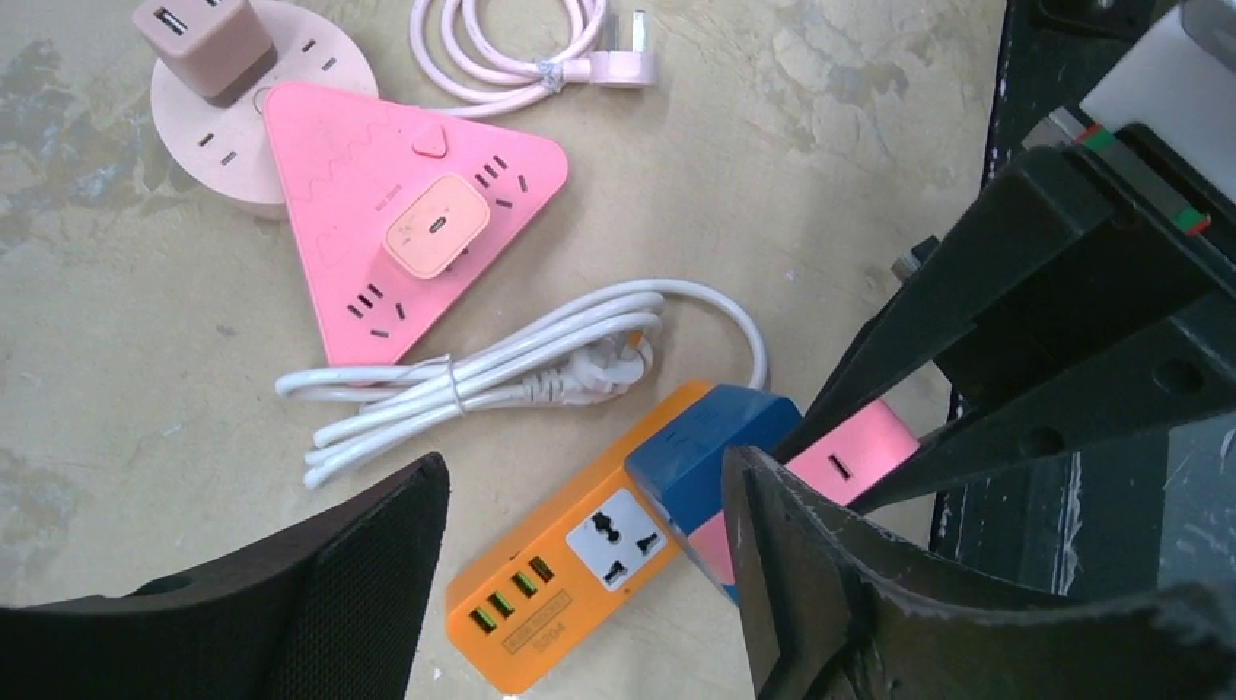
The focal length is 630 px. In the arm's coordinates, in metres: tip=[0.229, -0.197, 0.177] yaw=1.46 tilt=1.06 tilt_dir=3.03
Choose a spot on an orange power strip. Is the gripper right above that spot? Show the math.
Orange power strip: at (589, 547)
Going straight down, the gripper lands at: (604, 474)
Error right in the picture ≈ -0.006 m
Error up in the picture ≈ -0.031 m
Picture right, in the arm's axes = (cos(yaw), sin(yaw)) = (cos(1.46), sin(1.46)) = (0.111, 0.994)
Picture up, in the arm's axes = (-sin(yaw), cos(yaw)) = (-0.994, 0.111)
Move = error right × picture right + error up × picture up = -0.006 × (0.111, 0.994) + (-0.031) × (-0.994, 0.111) = (0.030, -0.009) m
New position = tip + move = (0.229, -0.197) + (0.030, -0.009) = (0.259, -0.206) m
Length of the move = √(0.030² + (-0.009)²) = 0.031 m
Lined up (within 0.02 m)? 0.031 ≥ 0.02, so no
